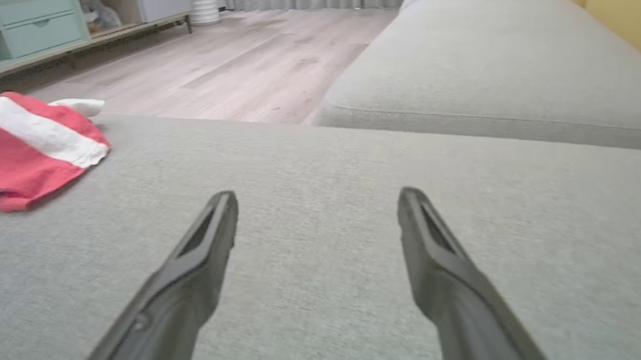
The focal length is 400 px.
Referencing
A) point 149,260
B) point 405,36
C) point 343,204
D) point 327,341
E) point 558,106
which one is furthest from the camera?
point 405,36

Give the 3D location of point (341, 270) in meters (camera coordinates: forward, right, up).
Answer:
(0.240, 0.012, -0.054)

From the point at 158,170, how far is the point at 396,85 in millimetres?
399

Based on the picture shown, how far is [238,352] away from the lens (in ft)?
0.66

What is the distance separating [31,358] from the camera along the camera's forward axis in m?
0.21

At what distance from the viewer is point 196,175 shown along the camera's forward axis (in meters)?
0.35

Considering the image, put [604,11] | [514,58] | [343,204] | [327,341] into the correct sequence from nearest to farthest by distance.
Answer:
[327,341]
[343,204]
[514,58]
[604,11]

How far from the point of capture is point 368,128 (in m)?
0.61

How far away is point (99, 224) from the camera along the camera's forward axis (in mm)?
298

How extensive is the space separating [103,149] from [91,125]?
0.114 ft

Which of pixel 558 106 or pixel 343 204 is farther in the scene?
pixel 558 106

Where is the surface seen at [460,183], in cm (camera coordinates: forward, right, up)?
(31.5, 11.0, -0.3)

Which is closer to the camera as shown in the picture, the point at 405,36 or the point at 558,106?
the point at 558,106

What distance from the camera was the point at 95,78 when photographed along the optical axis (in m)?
2.07

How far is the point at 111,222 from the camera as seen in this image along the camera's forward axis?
29.8cm

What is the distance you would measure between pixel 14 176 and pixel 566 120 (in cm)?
62.7

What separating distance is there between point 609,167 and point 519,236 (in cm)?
14.8

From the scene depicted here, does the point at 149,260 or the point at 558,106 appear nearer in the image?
the point at 149,260

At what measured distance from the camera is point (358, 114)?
2.015 feet

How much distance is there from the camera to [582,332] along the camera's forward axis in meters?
0.20

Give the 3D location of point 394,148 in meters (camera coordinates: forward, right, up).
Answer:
(0.385, 0.071, 0.030)

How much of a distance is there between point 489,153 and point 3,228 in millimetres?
414

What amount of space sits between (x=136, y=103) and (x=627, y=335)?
72.04 inches
